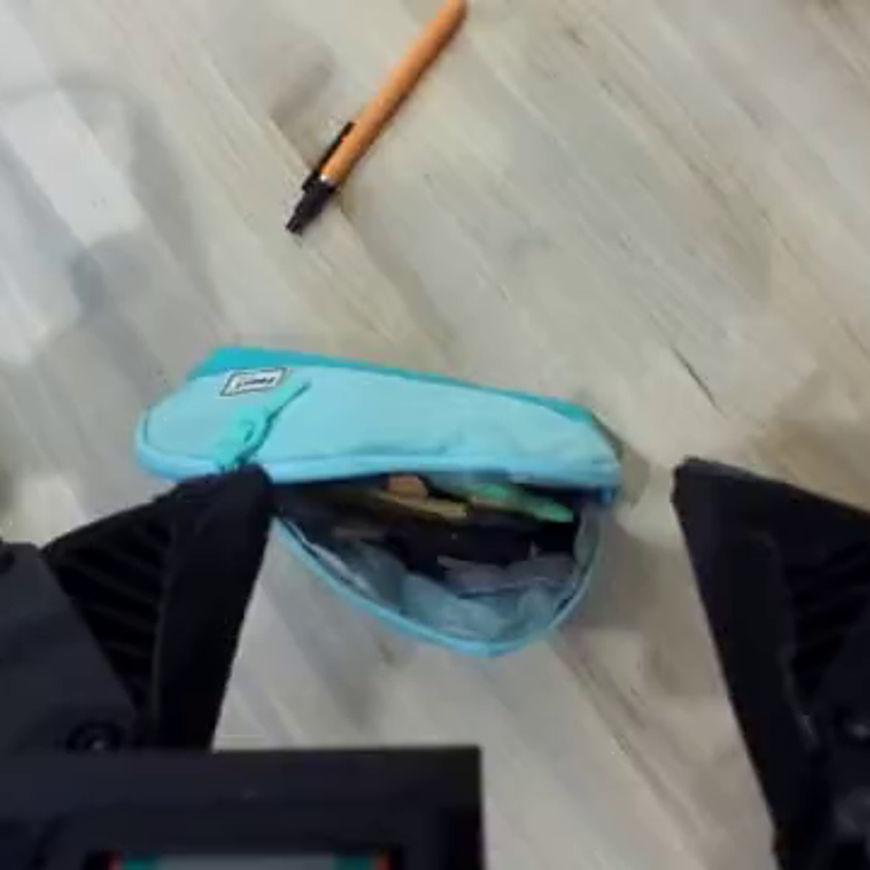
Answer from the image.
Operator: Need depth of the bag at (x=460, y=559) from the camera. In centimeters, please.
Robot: 40.8 cm
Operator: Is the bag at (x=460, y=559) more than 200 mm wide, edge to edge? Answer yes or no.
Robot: no
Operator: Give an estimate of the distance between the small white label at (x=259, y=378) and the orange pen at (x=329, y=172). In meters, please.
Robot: 0.116 m
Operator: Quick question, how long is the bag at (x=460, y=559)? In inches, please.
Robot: 8.8 in
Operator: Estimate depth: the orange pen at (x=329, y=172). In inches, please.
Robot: 18.1 in
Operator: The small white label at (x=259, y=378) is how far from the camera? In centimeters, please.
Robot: 42.9 cm
